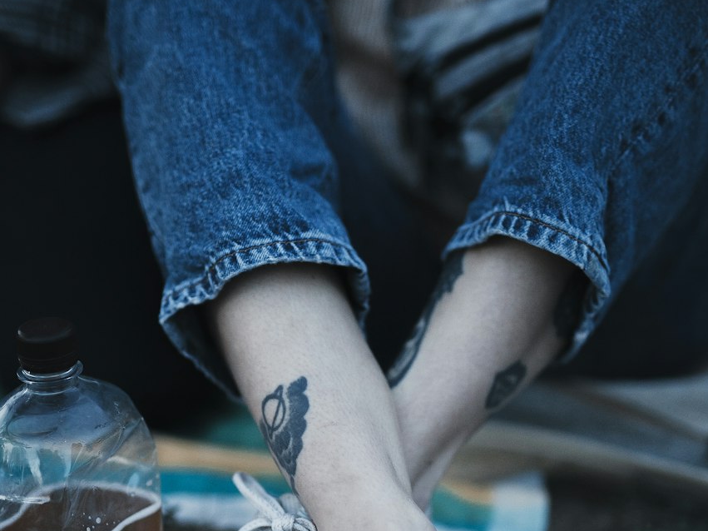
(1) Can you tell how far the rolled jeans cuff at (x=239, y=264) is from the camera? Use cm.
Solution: Approximately 77.9 centimetres.
